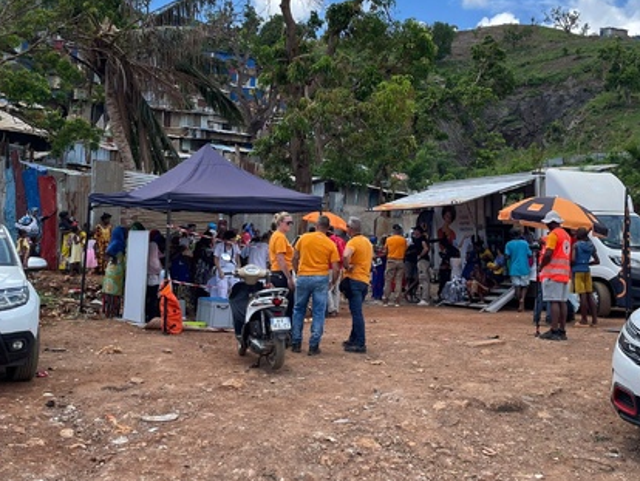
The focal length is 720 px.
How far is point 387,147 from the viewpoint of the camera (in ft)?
59.8

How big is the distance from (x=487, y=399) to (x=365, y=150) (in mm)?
11104

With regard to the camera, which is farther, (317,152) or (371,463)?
(317,152)

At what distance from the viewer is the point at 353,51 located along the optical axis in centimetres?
1793

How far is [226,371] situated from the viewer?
7757 mm

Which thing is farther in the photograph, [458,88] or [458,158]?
[458,158]

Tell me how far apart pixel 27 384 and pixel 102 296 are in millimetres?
4929

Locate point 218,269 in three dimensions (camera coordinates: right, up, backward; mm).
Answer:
(-1586, -455, -11416)

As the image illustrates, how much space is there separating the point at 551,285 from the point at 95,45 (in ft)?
39.5

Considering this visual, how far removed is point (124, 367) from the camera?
7.81 metres

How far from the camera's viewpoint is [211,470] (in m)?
4.87

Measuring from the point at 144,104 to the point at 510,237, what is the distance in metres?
9.38

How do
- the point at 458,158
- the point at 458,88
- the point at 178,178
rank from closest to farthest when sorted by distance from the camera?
the point at 178,178
the point at 458,88
the point at 458,158

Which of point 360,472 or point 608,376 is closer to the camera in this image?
point 360,472

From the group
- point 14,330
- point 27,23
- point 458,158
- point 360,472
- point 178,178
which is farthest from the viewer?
point 458,158

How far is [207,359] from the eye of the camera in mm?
8463

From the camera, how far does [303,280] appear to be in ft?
27.2

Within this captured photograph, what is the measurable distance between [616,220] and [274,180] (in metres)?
9.35

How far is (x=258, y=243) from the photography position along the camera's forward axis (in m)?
11.8

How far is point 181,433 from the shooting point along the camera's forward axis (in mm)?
5603

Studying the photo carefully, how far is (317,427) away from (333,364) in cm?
251

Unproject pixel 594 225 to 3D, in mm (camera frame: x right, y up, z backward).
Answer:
(4670, 263, -12020)

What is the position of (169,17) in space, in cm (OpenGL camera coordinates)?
(-365, 541, -1738)
